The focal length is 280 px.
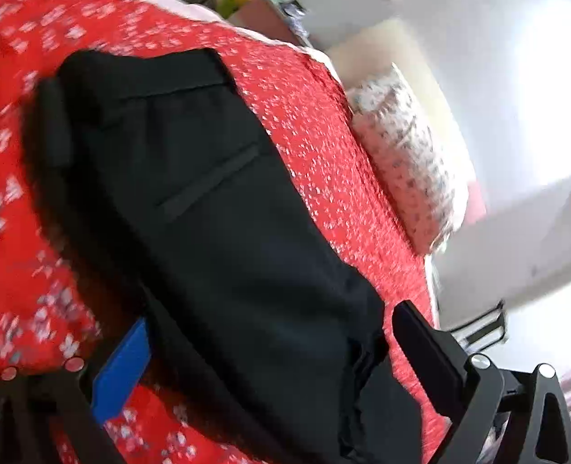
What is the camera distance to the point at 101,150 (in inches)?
3.98

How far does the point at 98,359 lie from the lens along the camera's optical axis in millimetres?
62

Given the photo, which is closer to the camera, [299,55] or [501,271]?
[299,55]

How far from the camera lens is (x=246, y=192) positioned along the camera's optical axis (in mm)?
185

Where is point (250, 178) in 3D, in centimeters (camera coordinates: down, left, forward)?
(-3.8, 2.5, 19.3)

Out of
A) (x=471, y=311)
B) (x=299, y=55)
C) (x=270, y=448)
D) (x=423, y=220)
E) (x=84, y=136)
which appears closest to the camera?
(x=84, y=136)

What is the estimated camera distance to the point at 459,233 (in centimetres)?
175.3

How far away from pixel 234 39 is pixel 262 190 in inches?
12.84

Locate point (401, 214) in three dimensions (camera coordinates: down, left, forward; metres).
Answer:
(-0.069, -0.474, 1.056)

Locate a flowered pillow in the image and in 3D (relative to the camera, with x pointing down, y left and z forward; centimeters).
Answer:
(410, 163), at (-25.9, -48.0, 95.8)

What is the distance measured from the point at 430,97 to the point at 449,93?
0.562ft

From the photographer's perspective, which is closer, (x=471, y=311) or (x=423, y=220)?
(x=423, y=220)

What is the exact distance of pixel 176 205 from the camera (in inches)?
5.17

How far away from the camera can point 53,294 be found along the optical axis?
0.252 ft

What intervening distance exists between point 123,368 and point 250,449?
10.1cm

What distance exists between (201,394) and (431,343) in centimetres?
10.1

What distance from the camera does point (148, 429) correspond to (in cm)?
8.2

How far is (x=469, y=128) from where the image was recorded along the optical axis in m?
1.412
